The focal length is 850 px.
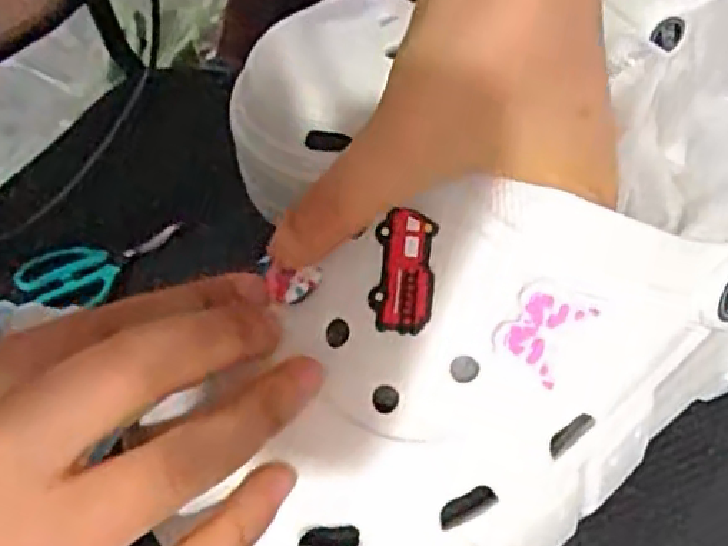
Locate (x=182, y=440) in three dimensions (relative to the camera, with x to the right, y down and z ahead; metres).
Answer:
(-0.041, 0.038, 0.194)

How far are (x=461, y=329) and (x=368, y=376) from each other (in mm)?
28

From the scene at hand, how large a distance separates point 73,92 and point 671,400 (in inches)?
65.21

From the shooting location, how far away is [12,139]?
162.2 cm

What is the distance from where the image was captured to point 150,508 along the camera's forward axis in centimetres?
18.7

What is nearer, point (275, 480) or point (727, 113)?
point (275, 480)

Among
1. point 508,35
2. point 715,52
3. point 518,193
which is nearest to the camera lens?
point 508,35

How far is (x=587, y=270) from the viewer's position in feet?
0.725

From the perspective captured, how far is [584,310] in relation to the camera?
22.2cm

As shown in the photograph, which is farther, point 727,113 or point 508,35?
point 727,113

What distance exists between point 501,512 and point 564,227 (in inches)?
3.09

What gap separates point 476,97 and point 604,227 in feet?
0.160

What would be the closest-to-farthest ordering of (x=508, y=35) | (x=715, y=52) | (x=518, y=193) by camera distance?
1. (x=508, y=35)
2. (x=518, y=193)
3. (x=715, y=52)

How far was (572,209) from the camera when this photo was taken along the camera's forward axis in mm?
218

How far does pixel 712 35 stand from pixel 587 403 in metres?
0.114

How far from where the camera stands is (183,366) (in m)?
0.192

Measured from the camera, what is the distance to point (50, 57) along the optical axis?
175.7 centimetres

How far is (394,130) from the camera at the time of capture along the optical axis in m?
0.216

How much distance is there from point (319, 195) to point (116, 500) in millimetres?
92

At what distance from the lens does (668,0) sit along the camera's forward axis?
1.029 feet

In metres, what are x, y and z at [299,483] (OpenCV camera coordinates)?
(-0.016, 0.054, 0.219)

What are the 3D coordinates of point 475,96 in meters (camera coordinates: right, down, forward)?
(0.027, -0.043, 0.206)
